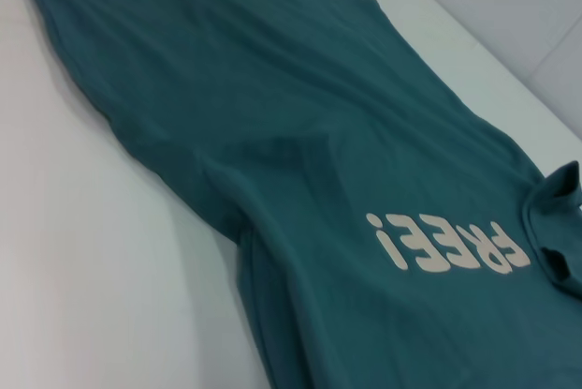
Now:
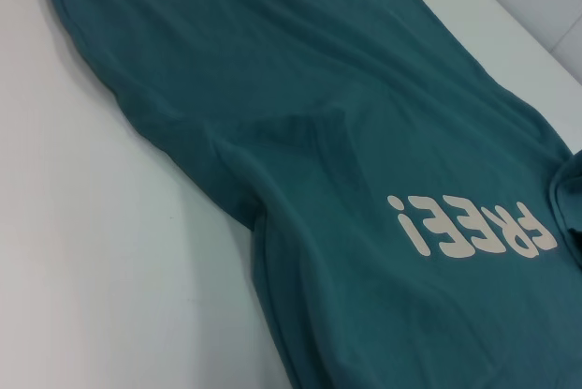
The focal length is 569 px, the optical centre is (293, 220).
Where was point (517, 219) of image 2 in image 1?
[491, 238]
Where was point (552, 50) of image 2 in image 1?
[526, 81]
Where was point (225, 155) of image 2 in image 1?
[212, 173]
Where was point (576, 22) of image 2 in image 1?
[549, 54]
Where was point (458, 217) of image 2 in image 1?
[434, 235]
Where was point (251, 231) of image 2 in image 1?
[236, 245]
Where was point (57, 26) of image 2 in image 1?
[53, 56]
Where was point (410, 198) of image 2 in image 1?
[388, 216]
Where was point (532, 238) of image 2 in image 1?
[506, 255]
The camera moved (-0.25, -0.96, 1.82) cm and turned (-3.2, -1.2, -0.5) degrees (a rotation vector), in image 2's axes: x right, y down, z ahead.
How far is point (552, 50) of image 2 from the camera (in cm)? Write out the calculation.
Match in image 1: (526, 81)
Lens distortion: small
With the camera's turn undone = (526, 81) rotated by (3.2, 1.2, 0.5) degrees = (545, 48)
Parallax in x = 545 − 552 = -7 px, too small to triangulate
Depth ≈ 99.1 cm
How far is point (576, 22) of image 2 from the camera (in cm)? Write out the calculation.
Match in image 1: (549, 54)
Lens distortion: small
With the camera's turn undone = (549, 54) rotated by (3.2, 1.2, 0.5) degrees = (570, 19)
Parallax in x = 570 − 576 = -6 px, too small to triangulate
Depth ≈ 95.5 cm
